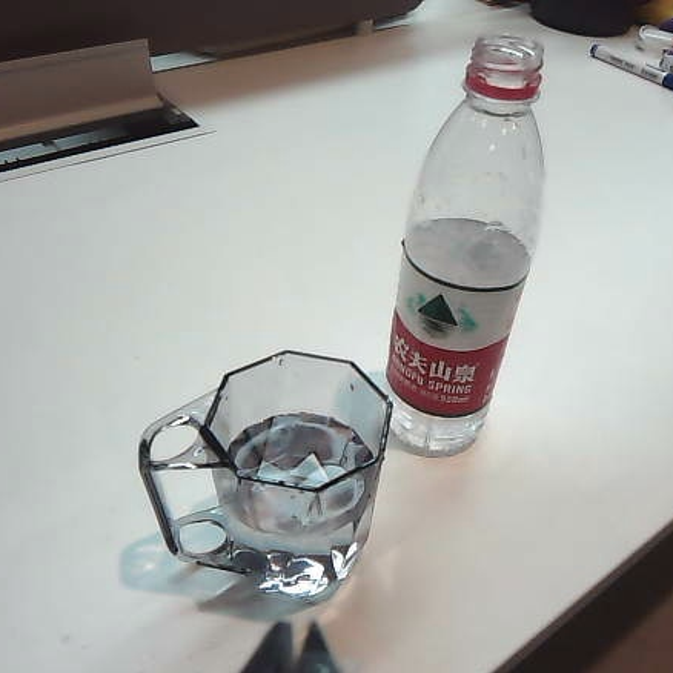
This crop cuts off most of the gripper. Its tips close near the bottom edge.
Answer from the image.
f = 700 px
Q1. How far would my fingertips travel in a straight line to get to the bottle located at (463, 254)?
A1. 0.252 m

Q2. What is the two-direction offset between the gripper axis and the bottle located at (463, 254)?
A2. 0.052 m to the right, 0.030 m down

